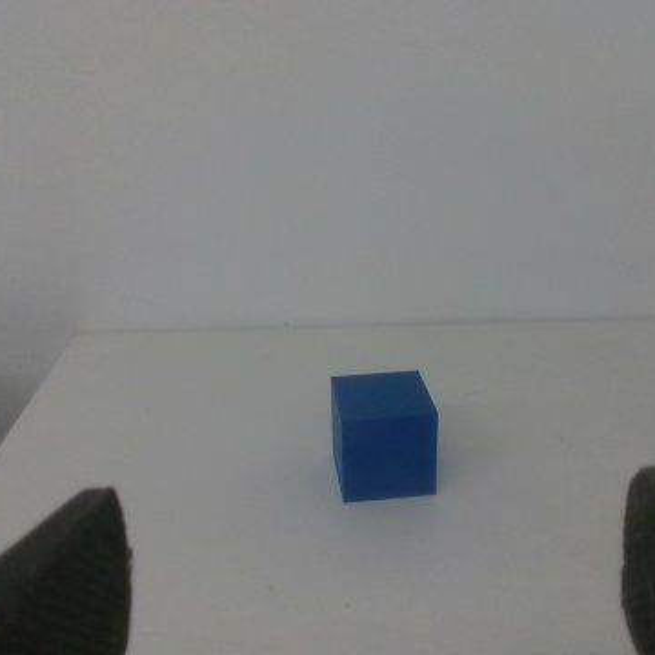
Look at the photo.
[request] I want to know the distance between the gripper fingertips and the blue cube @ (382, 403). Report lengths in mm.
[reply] 332 mm
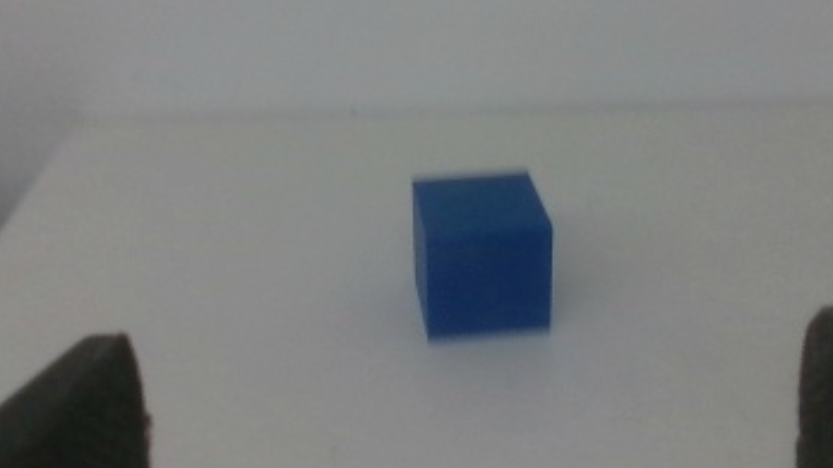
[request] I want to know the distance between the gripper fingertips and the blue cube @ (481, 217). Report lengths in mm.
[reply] 330 mm
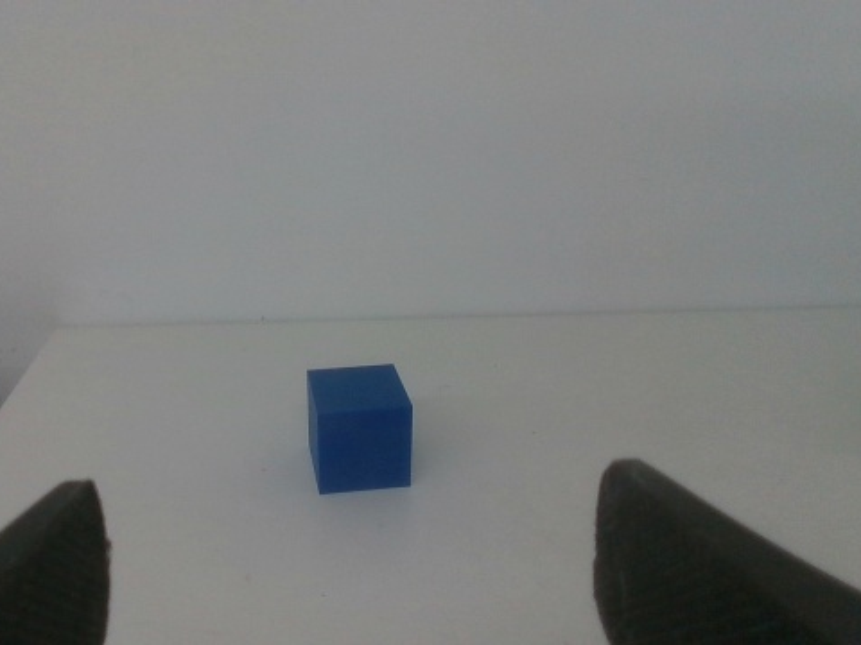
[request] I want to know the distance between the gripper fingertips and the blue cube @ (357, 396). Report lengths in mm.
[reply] 331 mm
